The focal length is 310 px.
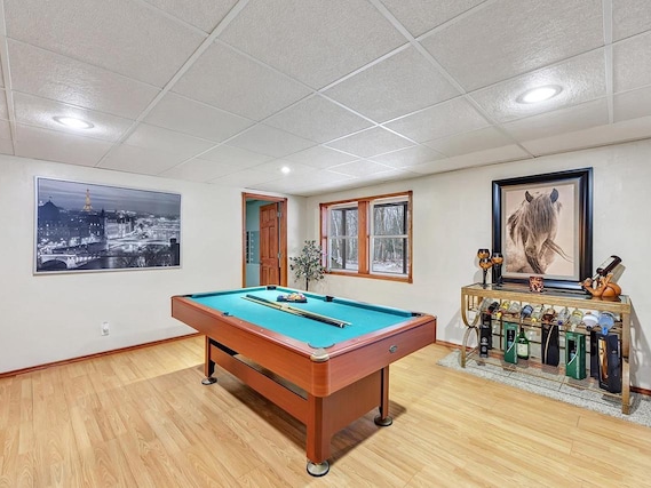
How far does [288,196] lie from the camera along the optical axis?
5883 millimetres

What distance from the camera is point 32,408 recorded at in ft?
8.87

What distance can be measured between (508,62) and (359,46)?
78 centimetres

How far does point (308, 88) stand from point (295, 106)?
10.5 inches

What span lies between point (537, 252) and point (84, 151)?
15.8 ft

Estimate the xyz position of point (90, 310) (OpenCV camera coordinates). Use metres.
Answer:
(-2.78, 0.79, 3.87)

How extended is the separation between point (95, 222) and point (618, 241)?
221 inches

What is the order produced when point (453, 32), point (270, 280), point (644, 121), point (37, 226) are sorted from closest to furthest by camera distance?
point (453, 32), point (644, 121), point (37, 226), point (270, 280)

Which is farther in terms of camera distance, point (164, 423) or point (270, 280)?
point (270, 280)

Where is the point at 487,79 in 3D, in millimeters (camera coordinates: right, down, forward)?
(923, -931, 1728)

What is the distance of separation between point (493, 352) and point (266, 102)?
361cm

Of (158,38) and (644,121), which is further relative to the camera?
(644,121)

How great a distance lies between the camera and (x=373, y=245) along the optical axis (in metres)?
5.13

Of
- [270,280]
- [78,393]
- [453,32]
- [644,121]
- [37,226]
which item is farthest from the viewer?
[270,280]

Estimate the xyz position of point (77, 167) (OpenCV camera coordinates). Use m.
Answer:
(-2.87, -0.89, 3.79)

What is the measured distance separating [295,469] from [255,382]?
0.80 m

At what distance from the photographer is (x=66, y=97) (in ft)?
6.66

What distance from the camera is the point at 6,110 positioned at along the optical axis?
224cm

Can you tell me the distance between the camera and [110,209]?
3982 millimetres

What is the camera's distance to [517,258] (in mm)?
3448

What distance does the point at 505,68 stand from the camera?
1.61 meters

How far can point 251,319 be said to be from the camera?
8.21 feet

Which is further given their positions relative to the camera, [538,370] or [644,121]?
[538,370]
